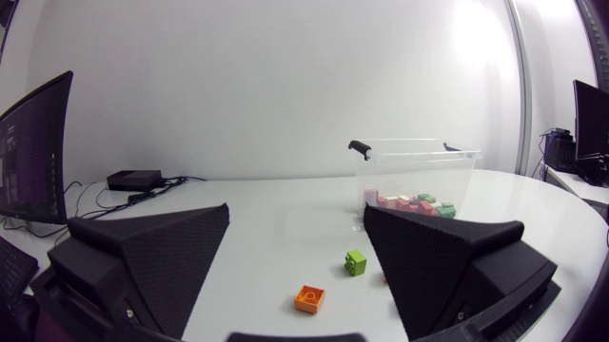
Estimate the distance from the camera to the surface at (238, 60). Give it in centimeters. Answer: 72.4 centimeters
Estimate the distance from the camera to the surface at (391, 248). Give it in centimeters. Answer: 7.4 centimeters
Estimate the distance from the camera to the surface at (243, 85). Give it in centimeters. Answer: 74.6 centimeters
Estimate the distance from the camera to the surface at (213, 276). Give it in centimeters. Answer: 29.3 centimeters
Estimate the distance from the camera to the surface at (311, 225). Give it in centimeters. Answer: 46.3 centimeters
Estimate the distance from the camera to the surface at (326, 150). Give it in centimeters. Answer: 80.4 centimeters
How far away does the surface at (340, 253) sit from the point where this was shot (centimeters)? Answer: 35.8 centimeters
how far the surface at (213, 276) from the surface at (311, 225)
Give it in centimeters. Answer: 24.3 centimeters
